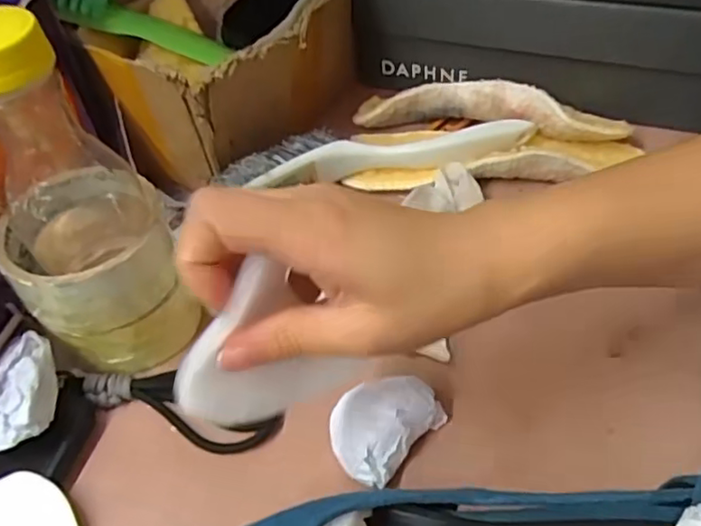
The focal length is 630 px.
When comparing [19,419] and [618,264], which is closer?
[618,264]

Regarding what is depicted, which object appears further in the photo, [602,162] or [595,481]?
[602,162]

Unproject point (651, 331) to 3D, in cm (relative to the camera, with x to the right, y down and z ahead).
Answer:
(17.5, 4.0, 36.0)

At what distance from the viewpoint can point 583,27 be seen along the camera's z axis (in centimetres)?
44.5

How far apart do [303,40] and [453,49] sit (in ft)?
0.442

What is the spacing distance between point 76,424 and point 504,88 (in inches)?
14.02

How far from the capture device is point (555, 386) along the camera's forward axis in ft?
1.115

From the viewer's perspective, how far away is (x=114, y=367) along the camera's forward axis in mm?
366

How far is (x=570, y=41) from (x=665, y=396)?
264 millimetres

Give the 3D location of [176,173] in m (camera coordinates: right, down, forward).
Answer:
(-0.123, -0.064, 0.452)

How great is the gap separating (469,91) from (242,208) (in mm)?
310

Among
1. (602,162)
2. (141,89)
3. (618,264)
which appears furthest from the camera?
(602,162)

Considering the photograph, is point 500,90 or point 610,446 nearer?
point 610,446

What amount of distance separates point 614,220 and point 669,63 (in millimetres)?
264

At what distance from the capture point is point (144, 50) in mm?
442

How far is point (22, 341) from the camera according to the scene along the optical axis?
34.2 centimetres

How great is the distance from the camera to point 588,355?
1.155ft

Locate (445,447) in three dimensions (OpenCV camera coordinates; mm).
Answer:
(49, 95, 324)

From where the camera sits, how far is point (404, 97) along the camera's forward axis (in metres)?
0.482

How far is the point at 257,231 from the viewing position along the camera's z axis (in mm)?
208

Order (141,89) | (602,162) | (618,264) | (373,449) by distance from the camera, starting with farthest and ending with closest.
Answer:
(602,162) → (141,89) → (373,449) → (618,264)

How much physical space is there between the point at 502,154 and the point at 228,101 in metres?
0.190

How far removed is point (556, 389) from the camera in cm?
33.9
